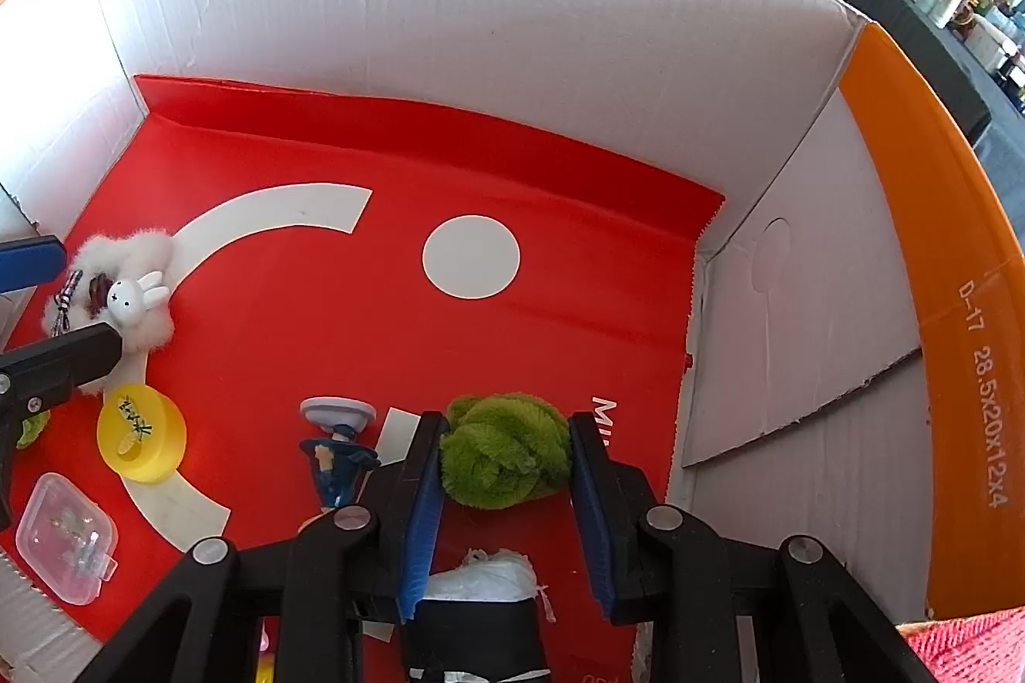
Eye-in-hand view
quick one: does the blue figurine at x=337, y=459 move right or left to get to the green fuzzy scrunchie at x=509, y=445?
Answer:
right
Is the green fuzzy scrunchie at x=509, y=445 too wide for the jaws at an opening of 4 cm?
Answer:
no
